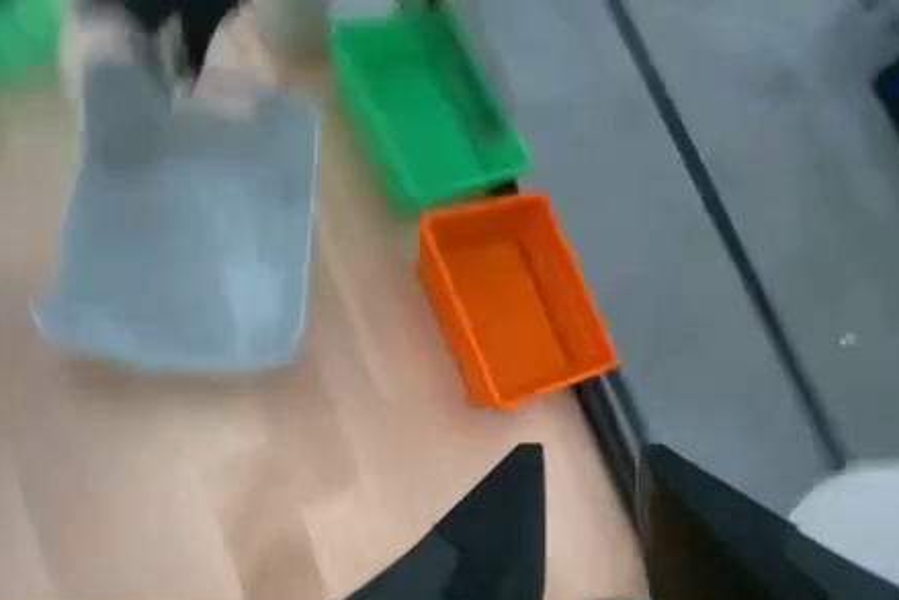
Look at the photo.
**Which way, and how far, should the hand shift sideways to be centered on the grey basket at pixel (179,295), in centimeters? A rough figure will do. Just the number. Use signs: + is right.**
-24

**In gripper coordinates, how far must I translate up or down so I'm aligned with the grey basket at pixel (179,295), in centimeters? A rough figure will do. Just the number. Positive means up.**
-6

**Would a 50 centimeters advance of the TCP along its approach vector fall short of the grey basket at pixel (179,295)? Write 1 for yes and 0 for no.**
0

